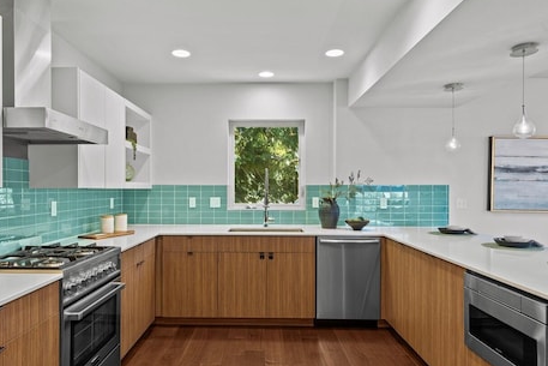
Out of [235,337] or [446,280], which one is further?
[235,337]

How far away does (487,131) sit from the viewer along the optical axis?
4.50 m

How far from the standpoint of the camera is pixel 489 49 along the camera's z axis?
106 inches

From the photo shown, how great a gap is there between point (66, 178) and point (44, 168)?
0.15 meters

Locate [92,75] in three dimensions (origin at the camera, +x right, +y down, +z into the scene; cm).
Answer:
(-162, -96, 380)

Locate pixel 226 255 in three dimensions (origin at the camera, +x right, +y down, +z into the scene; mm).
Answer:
(-441, 659, 3887)

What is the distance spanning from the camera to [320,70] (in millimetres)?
4145

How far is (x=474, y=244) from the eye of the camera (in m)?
3.00

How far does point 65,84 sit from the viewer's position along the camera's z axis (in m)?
2.73

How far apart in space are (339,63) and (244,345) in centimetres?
258

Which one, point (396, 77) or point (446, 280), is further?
point (396, 77)

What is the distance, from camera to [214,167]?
4.64m

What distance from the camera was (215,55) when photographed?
3.69m

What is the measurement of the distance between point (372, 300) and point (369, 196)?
1142 mm

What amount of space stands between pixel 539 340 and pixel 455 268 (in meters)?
0.80

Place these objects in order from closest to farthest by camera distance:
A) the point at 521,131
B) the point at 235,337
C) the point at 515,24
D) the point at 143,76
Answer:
the point at 515,24
the point at 521,131
the point at 235,337
the point at 143,76

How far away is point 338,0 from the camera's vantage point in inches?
104

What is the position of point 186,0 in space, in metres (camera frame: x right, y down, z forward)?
(-0.54, -1.11, 2.63)

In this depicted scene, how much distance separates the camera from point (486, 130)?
14.8 ft

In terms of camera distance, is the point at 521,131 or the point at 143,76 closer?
the point at 521,131

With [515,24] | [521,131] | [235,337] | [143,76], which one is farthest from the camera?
[143,76]

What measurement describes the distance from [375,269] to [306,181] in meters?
1.23

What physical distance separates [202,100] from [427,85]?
7.56ft
